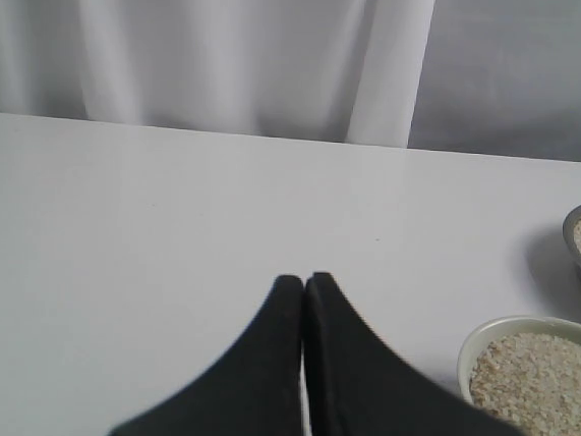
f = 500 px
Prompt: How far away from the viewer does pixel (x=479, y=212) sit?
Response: The camera is 53.2 cm from pixel (x=479, y=212).

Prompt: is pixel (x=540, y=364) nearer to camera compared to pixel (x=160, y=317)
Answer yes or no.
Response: Yes.

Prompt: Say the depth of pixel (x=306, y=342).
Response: Somewhere near 10.3 cm.

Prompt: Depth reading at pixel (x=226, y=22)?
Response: 62.8 cm.

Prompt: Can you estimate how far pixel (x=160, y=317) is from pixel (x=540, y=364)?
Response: Straight line: 25.9 cm.

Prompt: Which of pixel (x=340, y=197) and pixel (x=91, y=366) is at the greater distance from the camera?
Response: I'd go with pixel (x=340, y=197).

